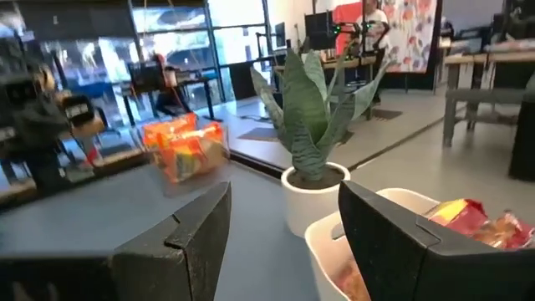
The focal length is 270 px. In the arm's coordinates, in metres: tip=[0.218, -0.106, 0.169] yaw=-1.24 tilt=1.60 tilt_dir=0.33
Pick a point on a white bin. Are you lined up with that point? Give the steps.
White bin: at (331, 254)
Going straight down, the gripper lands: below the picture
Error right in the picture ≈ 0.038 m
Error up in the picture ≈ 0.131 m
Picture right, in the arm's axes = (cos(yaw), sin(yaw)) = (cos(-1.24), sin(-1.24)) = (0.325, -0.946)
Picture up, in the arm's axes = (-sin(yaw), cos(yaw)) = (0.946, 0.325)
Move = error right * picture right + error up * picture up = 0.038 * (0.325, -0.946) + 0.131 * (0.946, 0.325) = (0.136, 0.007) m
Goal = tip + move = (0.218, -0.106) + (0.136, 0.007) = (0.354, -0.099) m
Distance to move = sqrt(0.136^2 + 0.007^2) = 0.136 m
Lined up (within 0.02 m)? 0.136 >= 0.02, so no
